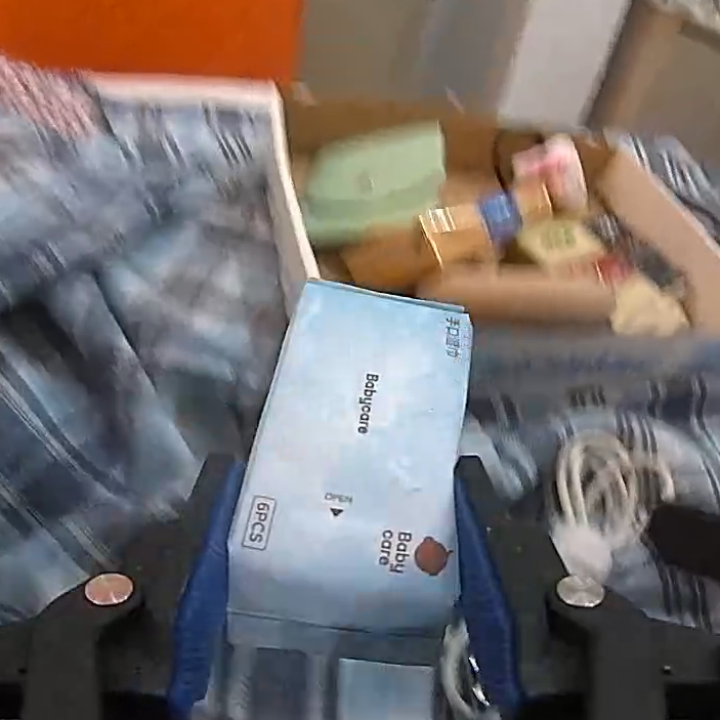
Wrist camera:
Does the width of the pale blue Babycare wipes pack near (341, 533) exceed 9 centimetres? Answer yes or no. No
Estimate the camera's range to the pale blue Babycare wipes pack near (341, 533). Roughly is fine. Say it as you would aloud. Ten centimetres
